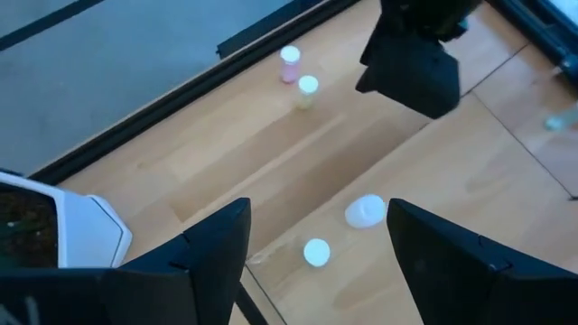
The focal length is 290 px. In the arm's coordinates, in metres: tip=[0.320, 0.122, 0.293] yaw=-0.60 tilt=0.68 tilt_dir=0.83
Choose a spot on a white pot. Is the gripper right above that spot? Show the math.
White pot: pixel (63, 227)
Going straight down, the gripper lands at: (277, 248)
Gap right in the picture ≈ -0.195 m
Gap up in the picture ≈ 0.014 m
Picture right, in the arm's axes = (cos(yaw), sin(yaw)) = (cos(-0.60), sin(-0.60)) = (0.825, -0.565)
Picture up, in the arm's axes = (-sin(yaw), cos(yaw)) = (0.565, 0.825)
Move = gap right × picture right + gap up × picture up = -0.195 × (0.825, -0.565) + 0.014 × (0.565, 0.825) = (-0.153, 0.122) m
New position = tip + move = (0.320, 0.122) + (-0.153, 0.122) = (0.167, 0.244) m
Length of the move = √((-0.153)² + 0.122²) = 0.196 m
Lined up (within 0.02 m)? 0.196 ≥ 0.02, so no
